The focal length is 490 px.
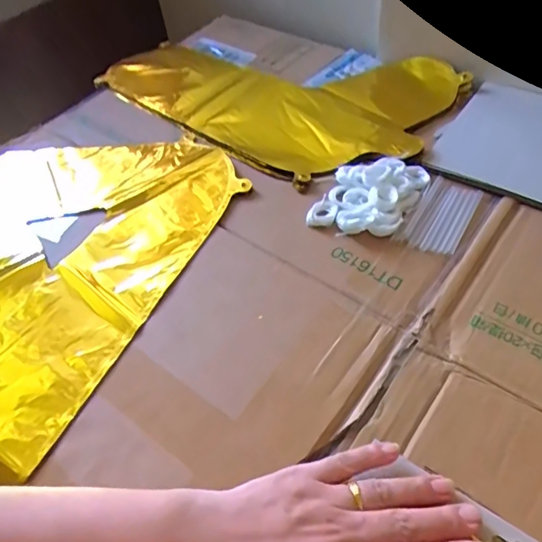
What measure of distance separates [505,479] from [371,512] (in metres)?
0.09

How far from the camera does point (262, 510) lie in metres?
0.27

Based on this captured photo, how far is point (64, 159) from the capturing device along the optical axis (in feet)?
1.80

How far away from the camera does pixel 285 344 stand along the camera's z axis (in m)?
0.37

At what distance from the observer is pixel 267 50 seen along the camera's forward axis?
0.66 meters

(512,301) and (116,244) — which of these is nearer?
(512,301)

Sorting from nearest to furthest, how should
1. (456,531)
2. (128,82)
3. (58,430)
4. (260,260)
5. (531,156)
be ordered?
(456,531)
(58,430)
(260,260)
(531,156)
(128,82)

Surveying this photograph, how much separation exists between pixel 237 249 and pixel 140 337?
112 mm

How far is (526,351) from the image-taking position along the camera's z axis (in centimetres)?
35.2

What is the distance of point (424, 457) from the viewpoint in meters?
0.31

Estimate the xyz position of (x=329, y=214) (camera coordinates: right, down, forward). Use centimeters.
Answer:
(5.3, -5.1, 44.6)

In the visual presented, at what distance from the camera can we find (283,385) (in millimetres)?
355

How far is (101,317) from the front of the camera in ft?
1.31

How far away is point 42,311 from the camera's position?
1.355ft

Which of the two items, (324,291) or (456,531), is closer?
(456,531)

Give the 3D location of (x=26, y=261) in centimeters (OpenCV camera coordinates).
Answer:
(-22.0, -0.9, 44.5)

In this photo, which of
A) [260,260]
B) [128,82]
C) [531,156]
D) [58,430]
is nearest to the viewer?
[58,430]

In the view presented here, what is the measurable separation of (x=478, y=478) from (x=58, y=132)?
0.59 meters

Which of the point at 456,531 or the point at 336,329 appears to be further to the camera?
the point at 336,329

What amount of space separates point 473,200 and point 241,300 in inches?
9.17

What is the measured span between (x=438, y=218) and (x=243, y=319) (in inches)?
7.74

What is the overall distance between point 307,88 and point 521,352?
390 mm

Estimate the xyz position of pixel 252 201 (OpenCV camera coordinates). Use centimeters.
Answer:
(-1.7, -6.7, 47.4)
